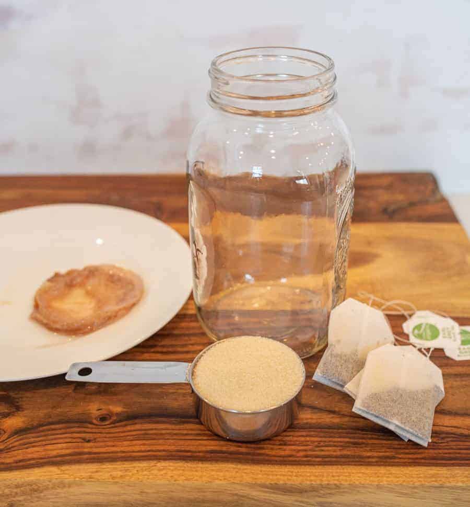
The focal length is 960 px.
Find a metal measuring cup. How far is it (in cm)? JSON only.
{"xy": [203, 407], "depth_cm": 57.3}
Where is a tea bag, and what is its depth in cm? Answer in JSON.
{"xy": [400, 391], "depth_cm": 58.0}
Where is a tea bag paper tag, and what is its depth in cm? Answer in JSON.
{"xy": [432, 331], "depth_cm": 66.4}
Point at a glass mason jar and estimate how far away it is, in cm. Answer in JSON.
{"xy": [271, 198], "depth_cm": 68.3}
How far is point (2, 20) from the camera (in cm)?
86.1
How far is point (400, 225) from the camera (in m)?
0.806
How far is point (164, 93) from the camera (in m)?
0.896
